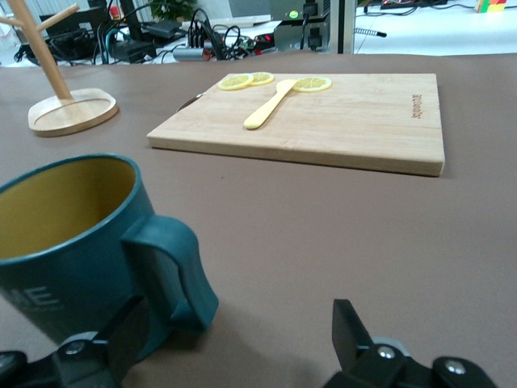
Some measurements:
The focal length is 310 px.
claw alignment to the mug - left by 5.9 cm / up by 4.6 cm
